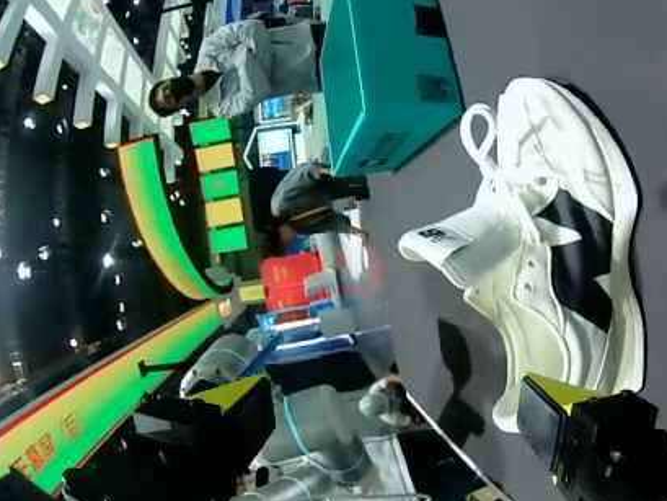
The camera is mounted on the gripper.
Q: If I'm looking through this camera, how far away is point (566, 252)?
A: 189 mm
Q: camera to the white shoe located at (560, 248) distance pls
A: 192 mm
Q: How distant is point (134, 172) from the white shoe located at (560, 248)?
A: 7517 mm
